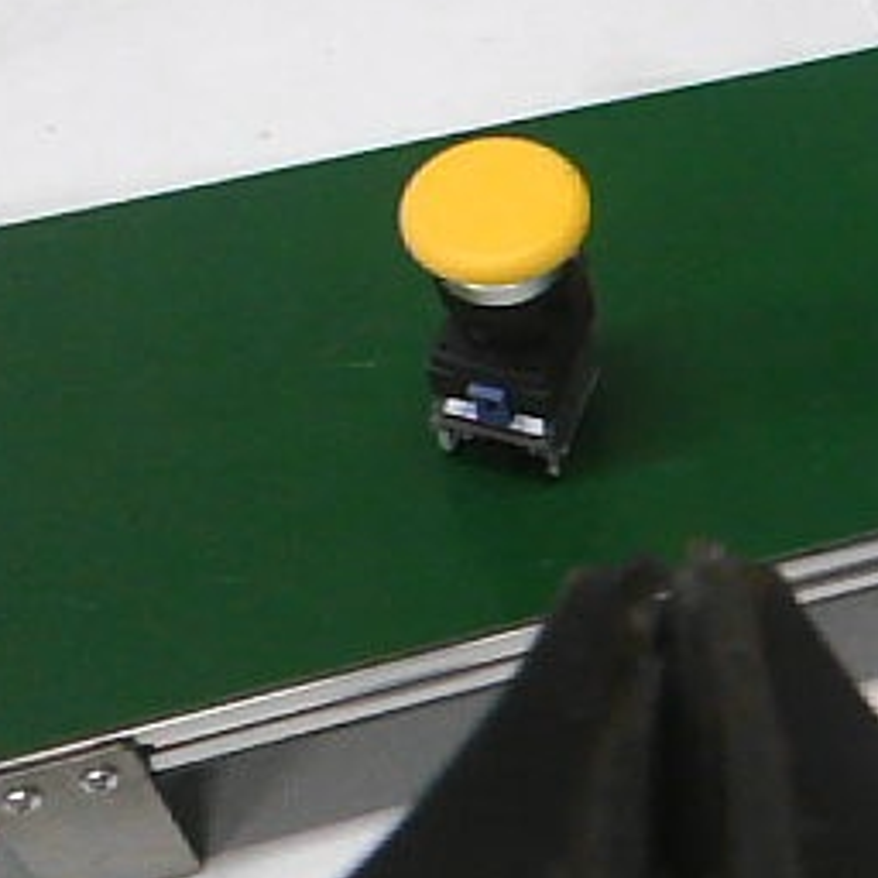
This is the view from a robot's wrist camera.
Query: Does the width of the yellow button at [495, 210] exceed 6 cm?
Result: No.
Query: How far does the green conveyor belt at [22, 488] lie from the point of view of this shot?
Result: The depth of the green conveyor belt at [22, 488] is 38.3 cm.
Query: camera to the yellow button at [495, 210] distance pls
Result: In this image, the depth of the yellow button at [495, 210] is roughly 32.2 cm.
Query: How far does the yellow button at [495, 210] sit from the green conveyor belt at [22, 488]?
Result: A straight line from the green conveyor belt at [22, 488] to the yellow button at [495, 210] would be 14.2 cm long.
